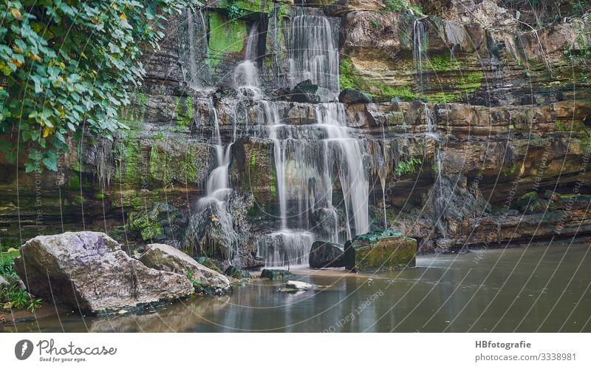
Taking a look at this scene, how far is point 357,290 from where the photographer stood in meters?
8.07

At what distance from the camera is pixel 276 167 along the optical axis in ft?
43.2

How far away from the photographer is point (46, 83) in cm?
698

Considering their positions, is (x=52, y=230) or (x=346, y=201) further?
(x=346, y=201)

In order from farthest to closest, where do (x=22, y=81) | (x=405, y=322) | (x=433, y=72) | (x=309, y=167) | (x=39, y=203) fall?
(x=433, y=72), (x=309, y=167), (x=39, y=203), (x=22, y=81), (x=405, y=322)

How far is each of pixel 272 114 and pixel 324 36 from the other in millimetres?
6188

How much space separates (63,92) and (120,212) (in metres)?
5.47

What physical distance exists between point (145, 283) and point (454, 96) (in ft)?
49.2

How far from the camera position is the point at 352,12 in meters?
18.6

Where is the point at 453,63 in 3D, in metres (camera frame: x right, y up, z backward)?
(6.35, 4.82, -18.64)

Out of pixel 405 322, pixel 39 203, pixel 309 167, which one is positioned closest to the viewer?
pixel 405 322

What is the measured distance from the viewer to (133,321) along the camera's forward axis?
6246mm

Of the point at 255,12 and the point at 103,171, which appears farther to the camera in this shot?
the point at 255,12

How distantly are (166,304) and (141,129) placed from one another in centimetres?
682

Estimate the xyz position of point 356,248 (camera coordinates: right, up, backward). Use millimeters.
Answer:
(1352, -1409, -10320)

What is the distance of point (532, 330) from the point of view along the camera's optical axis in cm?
525

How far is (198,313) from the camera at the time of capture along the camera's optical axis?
6.60 metres

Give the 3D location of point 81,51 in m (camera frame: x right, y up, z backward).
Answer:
(-3.56, 2.21, -7.74)

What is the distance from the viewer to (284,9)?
61.4 feet

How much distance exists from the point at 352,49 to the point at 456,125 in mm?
5418

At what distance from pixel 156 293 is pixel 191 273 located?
0.99 m

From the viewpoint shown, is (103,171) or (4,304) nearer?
(4,304)

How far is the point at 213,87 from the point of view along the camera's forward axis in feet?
59.0
